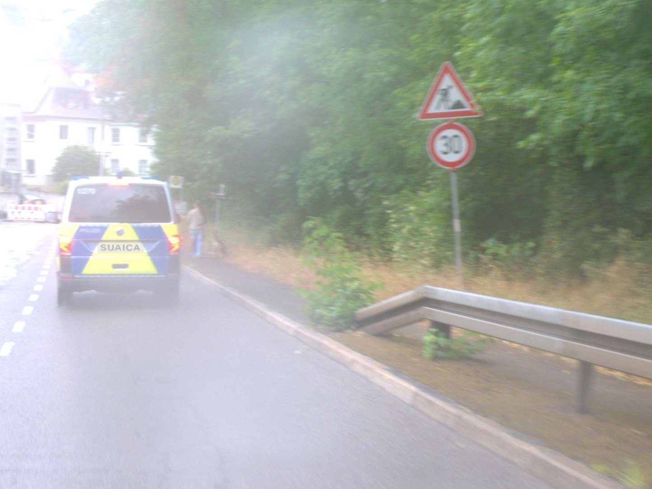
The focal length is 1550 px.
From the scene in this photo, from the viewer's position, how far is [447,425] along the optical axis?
10827 millimetres

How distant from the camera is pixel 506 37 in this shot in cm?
1658

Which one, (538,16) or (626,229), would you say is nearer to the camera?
(538,16)

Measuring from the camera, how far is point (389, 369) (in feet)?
44.0

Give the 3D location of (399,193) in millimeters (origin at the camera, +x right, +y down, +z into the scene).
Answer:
(1374, -961, 29081)

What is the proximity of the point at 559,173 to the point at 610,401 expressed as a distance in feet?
32.6

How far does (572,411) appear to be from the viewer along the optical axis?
10473 mm

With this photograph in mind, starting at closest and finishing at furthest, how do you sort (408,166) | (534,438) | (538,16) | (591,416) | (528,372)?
(534,438)
(591,416)
(528,372)
(538,16)
(408,166)

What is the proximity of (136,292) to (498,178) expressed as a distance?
5.56 m

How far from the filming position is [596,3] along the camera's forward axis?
1373cm

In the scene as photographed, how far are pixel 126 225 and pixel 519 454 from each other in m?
14.1

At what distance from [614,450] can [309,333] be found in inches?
357

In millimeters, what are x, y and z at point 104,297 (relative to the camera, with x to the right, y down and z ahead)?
(-3204, 754, 22368)

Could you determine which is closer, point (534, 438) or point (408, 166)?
point (534, 438)

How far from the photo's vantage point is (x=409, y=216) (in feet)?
95.2

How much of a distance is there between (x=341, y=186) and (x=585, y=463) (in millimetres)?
24487

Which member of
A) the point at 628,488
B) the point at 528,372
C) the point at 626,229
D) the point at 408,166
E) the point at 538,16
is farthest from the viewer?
the point at 408,166

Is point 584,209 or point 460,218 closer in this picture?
point 584,209

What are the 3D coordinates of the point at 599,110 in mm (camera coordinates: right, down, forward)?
(2364, -1149, 13345)

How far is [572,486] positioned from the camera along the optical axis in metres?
8.12

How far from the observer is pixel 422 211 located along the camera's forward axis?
24.7 meters

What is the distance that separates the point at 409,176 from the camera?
2863 centimetres

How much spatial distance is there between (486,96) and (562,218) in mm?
2167
